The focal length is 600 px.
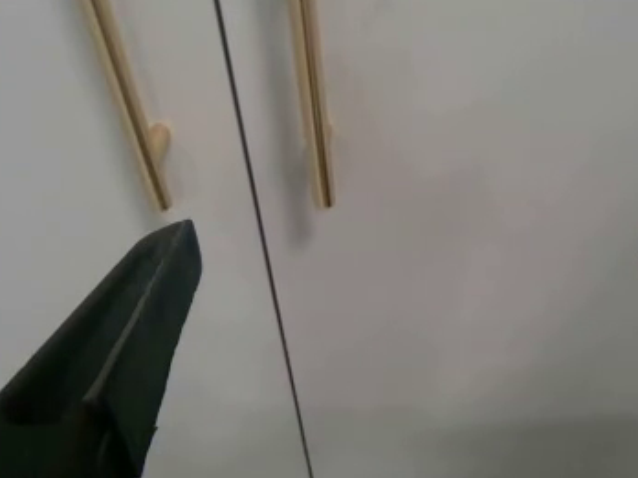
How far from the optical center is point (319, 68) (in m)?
0.257

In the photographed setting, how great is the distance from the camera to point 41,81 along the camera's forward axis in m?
0.272

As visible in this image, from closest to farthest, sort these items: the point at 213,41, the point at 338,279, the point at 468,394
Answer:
the point at 213,41 < the point at 338,279 < the point at 468,394

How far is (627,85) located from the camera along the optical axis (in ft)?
0.881

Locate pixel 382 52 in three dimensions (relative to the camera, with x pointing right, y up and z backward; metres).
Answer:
(0.028, 0.081, -0.261)

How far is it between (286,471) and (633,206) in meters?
0.344

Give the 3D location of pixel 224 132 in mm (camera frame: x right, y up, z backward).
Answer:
(-43, 50, -289)

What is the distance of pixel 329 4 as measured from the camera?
9.76 inches

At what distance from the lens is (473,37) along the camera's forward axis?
0.256 metres

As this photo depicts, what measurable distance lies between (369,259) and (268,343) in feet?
0.312

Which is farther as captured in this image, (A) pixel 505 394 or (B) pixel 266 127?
(A) pixel 505 394

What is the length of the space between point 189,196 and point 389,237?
0.107 m

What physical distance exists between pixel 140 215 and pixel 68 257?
2.04 inches

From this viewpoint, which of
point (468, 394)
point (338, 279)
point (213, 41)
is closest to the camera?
point (213, 41)

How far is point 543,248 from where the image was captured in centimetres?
33.5

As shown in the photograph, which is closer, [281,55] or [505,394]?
[281,55]

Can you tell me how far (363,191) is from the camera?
0.309m

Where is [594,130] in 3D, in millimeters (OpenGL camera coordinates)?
(137, 54, -285)

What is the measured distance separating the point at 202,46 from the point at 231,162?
0.190ft

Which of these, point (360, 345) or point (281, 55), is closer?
point (281, 55)

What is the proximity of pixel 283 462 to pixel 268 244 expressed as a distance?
0.236 meters

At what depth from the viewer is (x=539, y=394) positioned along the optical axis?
430 mm

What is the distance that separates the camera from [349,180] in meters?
0.305
